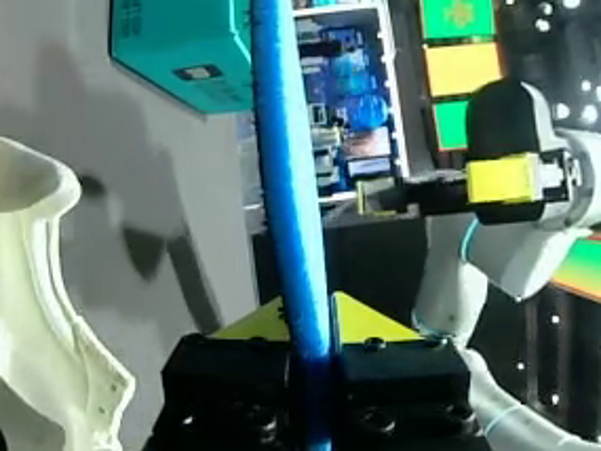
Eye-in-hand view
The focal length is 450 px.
What distance is the surface at (370,405) from the camera at?
7.9 centimeters
Please tell me the depth of the surface at (41,157) as seen from the camera.
15.3 centimeters
Looking at this photo, would you say the surface at (597,283) is nearer to the camera than the surface at (119,100)?
No
distance from the surface at (119,100) to the surface at (370,405)?
46.3 centimeters
Which of the surface at (150,100) and the surface at (182,165) is at the front, depth-wise?
The surface at (150,100)
What's the distance from my viewpoint to the surface at (481,197)?
22.0 centimeters
